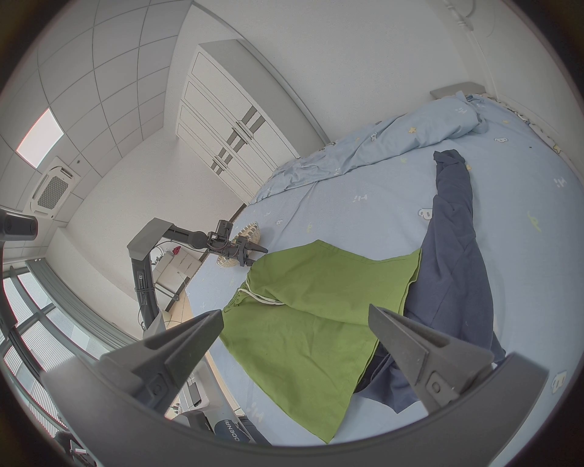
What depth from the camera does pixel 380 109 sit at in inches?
41.75

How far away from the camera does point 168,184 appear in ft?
8.69

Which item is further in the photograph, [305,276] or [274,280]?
[274,280]

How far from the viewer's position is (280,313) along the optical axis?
346mm

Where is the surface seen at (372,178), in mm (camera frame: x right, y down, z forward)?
(288, -198, 510)

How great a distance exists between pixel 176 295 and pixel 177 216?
1.71 meters

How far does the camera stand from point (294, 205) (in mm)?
782

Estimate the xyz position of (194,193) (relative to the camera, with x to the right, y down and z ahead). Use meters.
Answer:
(-2.073, -0.861, 3.001)

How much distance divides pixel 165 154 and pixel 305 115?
9.935 ft

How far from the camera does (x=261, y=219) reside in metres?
0.97

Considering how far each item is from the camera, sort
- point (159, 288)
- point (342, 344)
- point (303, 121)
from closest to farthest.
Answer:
point (342, 344), point (303, 121), point (159, 288)

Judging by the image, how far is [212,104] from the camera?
1229 mm

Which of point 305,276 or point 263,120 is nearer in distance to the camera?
point 305,276

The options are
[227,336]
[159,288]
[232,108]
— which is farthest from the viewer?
[159,288]

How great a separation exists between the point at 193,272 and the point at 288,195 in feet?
9.98

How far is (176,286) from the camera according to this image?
281.7 centimetres

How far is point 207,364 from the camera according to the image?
392mm

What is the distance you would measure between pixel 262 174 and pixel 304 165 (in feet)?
3.52

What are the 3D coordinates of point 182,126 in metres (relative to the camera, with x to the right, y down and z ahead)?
(-1.521, -1.498, 1.667)

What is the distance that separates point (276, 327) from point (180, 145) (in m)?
3.97

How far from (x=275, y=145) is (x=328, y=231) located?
4.171 feet

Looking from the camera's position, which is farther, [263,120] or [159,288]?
[159,288]

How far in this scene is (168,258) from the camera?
8.574ft
